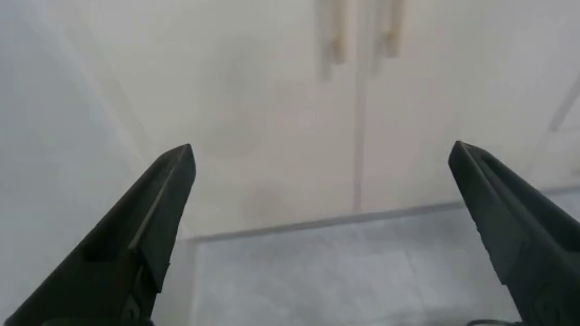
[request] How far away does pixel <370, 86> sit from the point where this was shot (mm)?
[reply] approximately 587 mm
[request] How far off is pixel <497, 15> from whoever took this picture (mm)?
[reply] approximately 516 mm
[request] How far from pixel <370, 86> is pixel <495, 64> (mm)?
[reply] approximately 219 mm
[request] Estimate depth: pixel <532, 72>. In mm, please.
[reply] approximately 599 mm
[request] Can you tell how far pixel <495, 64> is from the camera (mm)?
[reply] approximately 580 mm
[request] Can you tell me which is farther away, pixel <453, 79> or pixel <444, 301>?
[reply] pixel <444, 301>
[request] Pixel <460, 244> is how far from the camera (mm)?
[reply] approximately 893 mm
